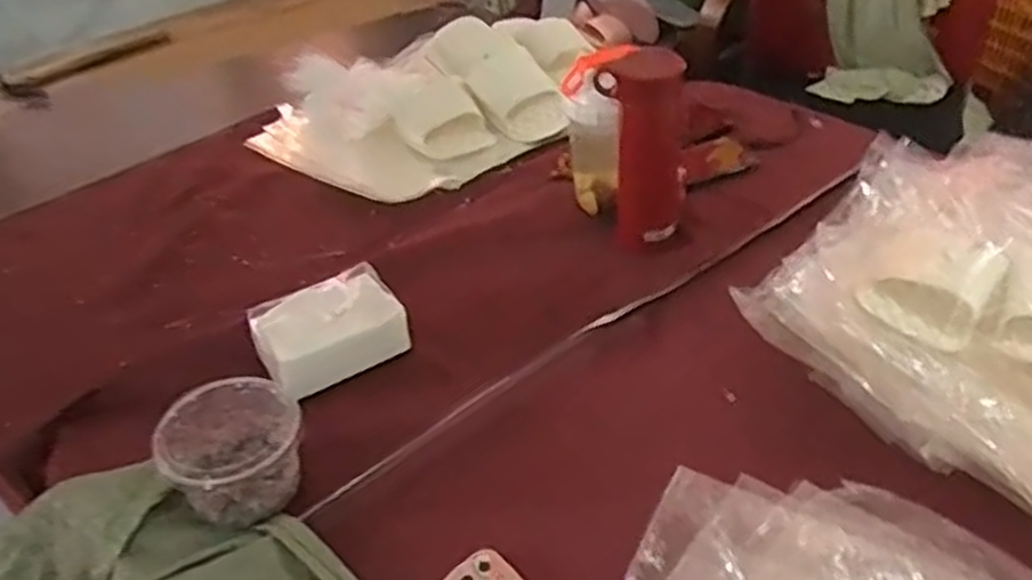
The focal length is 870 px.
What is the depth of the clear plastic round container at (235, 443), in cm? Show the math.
Edge pixels: (234, 377), (234, 528)
True size: about 12.7 cm
Size in the image = 528 - 377 = 151 px
Depth = focal length * true size / size in the image = 870 * 12.7 / 151 = 73.2 cm
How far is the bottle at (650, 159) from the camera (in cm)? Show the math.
Edge pixels: (643, 46), (657, 242)
True size: about 20.8 cm
Size in the image = sqrt((657 - 643)^2 + (242 - 46)^2) = 196 px
Depth = focal length * true size / size in the image = 870 * 20.8 / 196 = 92.3 cm
